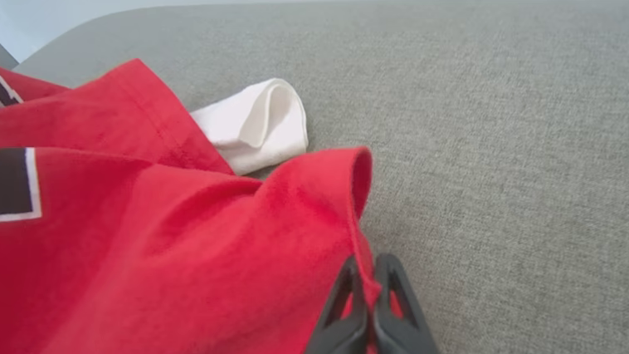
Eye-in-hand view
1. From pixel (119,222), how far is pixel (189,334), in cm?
5.9 centimeters
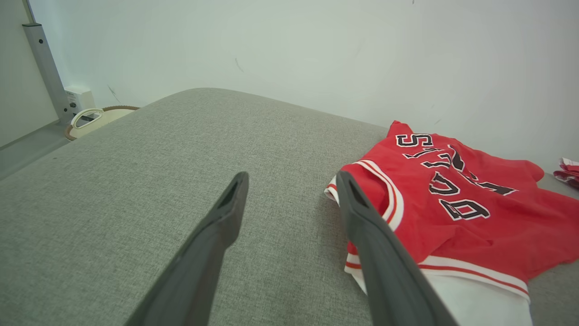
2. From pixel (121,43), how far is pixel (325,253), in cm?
75.9 centimeters
